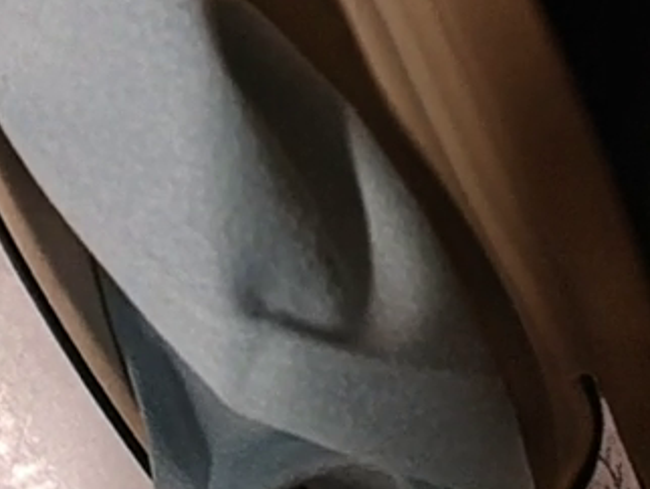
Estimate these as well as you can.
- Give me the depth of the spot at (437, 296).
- 8 cm.
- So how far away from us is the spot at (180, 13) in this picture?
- 7 cm.
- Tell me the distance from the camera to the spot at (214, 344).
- 8 cm.
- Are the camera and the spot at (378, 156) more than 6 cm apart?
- Yes.
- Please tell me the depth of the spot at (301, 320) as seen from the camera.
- 8 cm.
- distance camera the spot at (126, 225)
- 8 cm.
